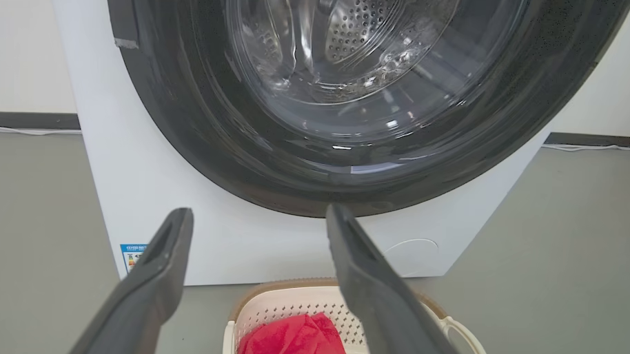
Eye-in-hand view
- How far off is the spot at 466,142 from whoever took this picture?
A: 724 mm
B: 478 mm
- B
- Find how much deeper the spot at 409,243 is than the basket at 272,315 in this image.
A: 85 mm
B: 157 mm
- B
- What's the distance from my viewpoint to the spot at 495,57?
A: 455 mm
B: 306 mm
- A
